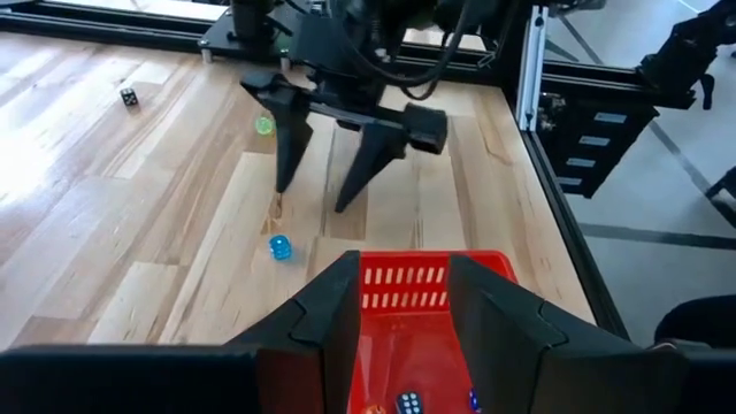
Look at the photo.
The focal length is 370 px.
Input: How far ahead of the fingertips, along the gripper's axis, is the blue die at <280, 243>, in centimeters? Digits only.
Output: 17.1
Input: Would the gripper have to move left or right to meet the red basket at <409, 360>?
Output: right
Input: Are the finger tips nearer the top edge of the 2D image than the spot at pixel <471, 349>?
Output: yes
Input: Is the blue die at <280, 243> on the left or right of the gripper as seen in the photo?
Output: left
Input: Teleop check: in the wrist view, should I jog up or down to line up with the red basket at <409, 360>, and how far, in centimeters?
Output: down: 12.6
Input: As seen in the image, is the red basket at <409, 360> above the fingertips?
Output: no
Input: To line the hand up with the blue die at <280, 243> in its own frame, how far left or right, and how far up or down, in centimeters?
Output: left: 8.2, then down: 7.0
